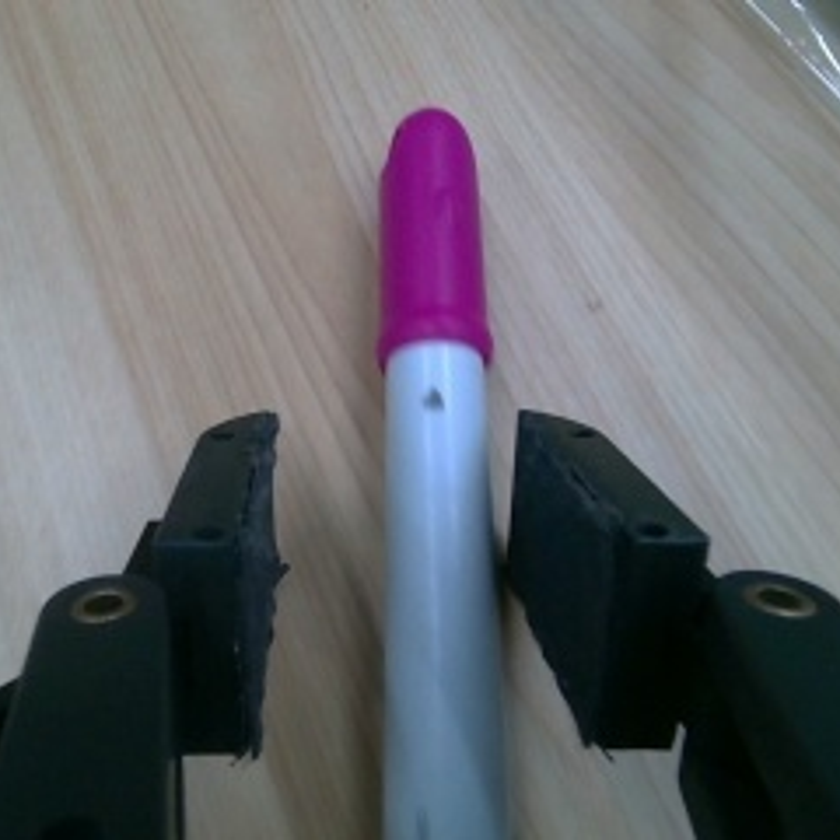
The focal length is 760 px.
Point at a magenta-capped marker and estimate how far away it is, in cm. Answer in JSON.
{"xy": [428, 194], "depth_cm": 12.4}
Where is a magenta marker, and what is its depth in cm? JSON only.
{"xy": [442, 673], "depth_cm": 9.5}
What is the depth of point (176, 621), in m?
0.068
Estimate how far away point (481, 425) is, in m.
0.104
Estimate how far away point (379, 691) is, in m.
0.105
